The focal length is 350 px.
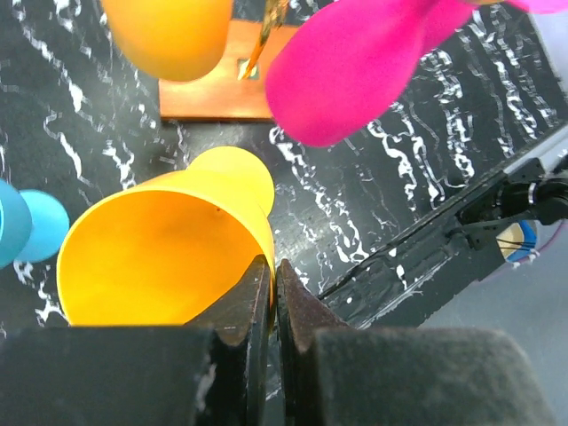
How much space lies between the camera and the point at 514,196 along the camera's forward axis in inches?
20.36

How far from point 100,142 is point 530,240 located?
2.158ft

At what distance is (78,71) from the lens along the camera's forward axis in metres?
0.382

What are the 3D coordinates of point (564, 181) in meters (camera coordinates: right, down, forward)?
(0.364, -0.043, 0.435)

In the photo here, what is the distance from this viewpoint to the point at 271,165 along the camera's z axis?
1.459 ft

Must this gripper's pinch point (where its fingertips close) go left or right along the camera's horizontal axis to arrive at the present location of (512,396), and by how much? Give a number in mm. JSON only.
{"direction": "right", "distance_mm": 22}

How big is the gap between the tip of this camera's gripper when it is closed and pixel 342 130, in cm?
11.8

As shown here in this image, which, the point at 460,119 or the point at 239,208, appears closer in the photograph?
the point at 239,208

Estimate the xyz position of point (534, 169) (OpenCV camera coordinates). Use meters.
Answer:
(0.432, -0.078, 0.576)

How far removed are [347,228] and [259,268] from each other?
1.215 ft

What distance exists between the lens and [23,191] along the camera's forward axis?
36.2 cm

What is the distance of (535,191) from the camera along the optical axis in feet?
1.558

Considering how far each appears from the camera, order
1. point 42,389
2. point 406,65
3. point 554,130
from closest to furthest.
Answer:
point 42,389 → point 406,65 → point 554,130

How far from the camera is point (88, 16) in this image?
38.7 cm

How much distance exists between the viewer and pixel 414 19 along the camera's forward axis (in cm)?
16.7

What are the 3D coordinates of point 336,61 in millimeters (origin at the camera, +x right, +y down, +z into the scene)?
(33, -85, 191)

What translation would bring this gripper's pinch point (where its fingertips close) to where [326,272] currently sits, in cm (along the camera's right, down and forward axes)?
(6.6, 5.6, 31.3)

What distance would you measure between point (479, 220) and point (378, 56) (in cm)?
45.0

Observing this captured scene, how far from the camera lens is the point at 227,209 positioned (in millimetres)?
117

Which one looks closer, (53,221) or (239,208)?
(239,208)

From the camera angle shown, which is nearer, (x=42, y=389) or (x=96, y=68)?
(x=42, y=389)

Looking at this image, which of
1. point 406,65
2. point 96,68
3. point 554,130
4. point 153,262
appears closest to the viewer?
point 153,262

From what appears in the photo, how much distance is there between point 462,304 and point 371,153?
27.2cm

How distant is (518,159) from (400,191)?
0.803 feet

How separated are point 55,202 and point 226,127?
208 mm

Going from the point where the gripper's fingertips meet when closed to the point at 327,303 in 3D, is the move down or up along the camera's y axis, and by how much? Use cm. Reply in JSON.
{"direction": "down", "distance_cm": 9.8}

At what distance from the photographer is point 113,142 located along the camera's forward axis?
390 millimetres
